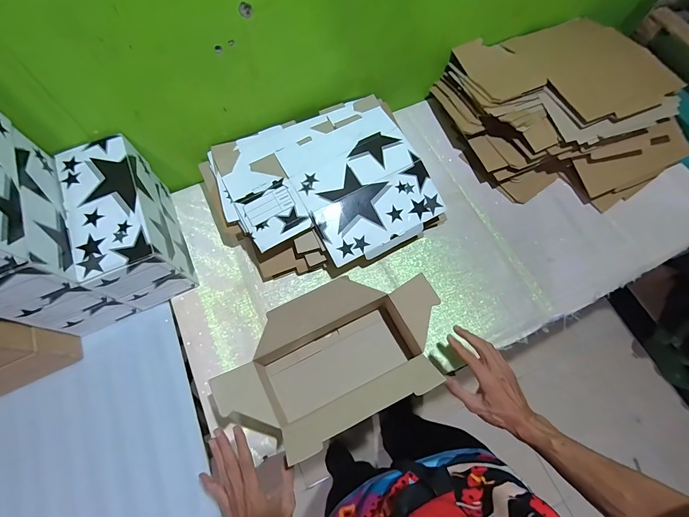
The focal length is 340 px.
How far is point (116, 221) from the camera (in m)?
0.579
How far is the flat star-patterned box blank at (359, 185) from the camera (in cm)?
70.5
